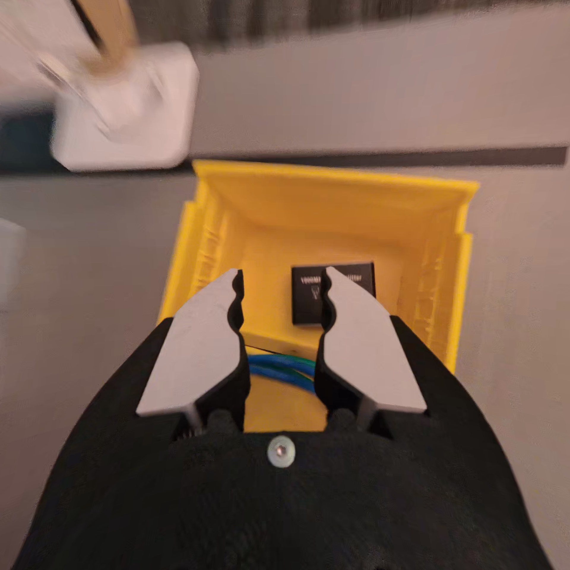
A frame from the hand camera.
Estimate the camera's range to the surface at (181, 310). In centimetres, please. roughly 9.6 cm
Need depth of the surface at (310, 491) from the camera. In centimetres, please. roughly 4.5 cm
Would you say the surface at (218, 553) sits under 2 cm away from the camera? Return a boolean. false
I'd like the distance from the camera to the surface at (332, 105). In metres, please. roughly 0.296 m
